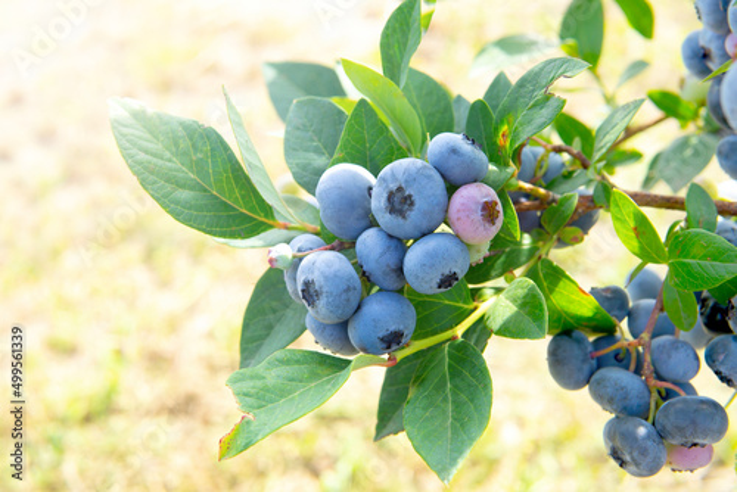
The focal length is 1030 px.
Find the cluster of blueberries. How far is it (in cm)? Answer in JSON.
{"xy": [391, 242], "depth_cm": 20.8}
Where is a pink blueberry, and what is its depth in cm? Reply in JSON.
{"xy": [475, 214], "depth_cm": 20.3}
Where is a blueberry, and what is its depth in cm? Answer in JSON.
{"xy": [409, 199], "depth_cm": 20.1}
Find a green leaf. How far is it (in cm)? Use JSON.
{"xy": [189, 171], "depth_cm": 22.9}
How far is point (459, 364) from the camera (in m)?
0.220
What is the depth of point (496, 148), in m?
0.223
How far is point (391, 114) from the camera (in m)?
0.222
